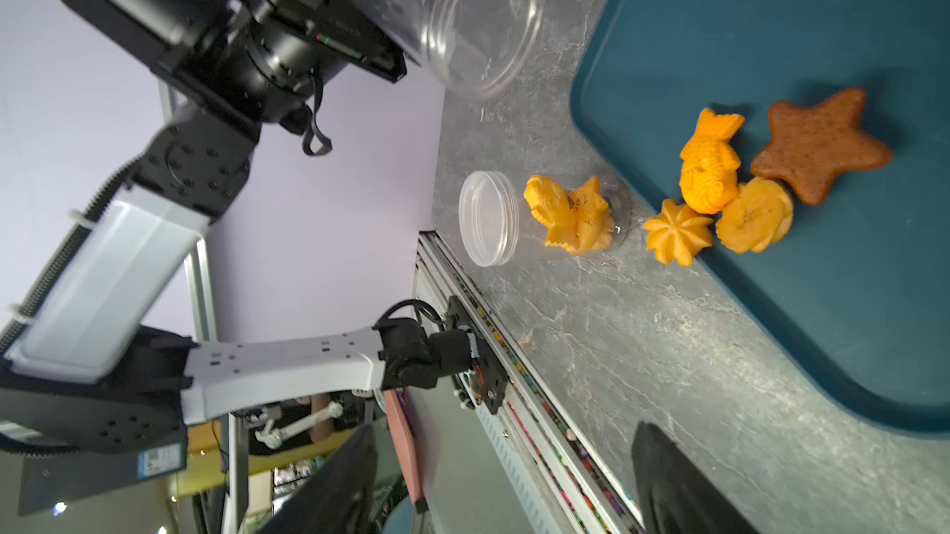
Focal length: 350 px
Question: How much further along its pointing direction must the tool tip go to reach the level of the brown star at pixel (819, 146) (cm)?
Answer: 10.8cm

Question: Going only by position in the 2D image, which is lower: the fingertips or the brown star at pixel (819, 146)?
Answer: The fingertips

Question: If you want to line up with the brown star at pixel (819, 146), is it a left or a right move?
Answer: Right

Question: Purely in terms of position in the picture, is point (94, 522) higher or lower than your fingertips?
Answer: Lower

